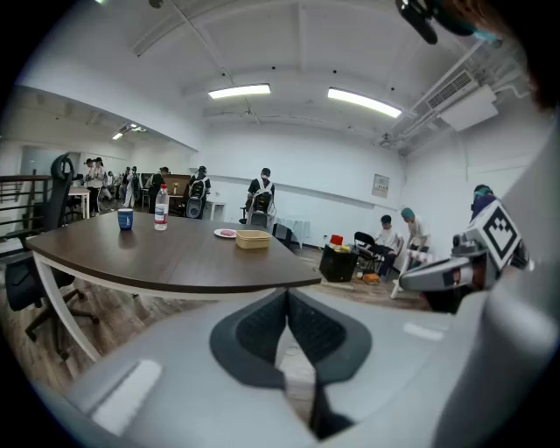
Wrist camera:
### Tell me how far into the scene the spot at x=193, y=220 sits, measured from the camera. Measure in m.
0.86m

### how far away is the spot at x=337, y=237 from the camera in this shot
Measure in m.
1.96m

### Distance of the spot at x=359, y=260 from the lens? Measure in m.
2.60m

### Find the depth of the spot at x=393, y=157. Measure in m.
2.65m

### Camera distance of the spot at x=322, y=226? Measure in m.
3.27m

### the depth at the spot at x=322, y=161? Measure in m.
3.01m

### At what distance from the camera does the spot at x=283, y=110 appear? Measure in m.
2.57m

